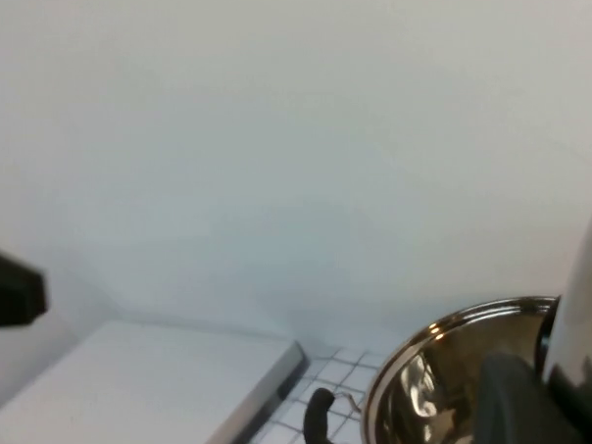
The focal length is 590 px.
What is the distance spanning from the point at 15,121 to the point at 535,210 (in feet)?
2.855

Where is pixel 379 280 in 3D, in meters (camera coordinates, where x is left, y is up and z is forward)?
(-0.099, -0.070, 0.700)

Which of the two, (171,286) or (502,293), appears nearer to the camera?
(502,293)

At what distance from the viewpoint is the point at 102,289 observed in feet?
4.047

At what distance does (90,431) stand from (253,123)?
2.040 ft

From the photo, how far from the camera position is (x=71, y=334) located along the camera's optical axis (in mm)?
1471

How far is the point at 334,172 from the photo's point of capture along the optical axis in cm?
63.8

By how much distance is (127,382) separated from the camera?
3.530 ft

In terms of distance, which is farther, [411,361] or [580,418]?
[411,361]

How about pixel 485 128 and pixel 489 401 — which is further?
pixel 485 128

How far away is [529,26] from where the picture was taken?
42.7 centimetres

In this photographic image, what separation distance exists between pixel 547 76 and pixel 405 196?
191mm

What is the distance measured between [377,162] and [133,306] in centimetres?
76.1

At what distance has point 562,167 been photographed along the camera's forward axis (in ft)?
1.551

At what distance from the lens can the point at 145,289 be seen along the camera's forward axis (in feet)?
3.668

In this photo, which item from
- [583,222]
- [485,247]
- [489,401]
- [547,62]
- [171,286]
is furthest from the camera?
[171,286]

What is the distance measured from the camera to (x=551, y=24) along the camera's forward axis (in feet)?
1.367

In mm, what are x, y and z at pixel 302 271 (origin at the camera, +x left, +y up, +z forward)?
(-8, -66, 784)

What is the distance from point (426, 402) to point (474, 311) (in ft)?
0.331

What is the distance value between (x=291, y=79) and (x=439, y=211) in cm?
19.6

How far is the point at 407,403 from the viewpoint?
0.560m

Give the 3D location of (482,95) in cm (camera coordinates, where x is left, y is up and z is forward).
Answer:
(-15.0, 10.1, 48.0)

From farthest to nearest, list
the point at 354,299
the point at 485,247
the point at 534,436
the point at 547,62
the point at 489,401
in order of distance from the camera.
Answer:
the point at 354,299
the point at 485,247
the point at 547,62
the point at 489,401
the point at 534,436
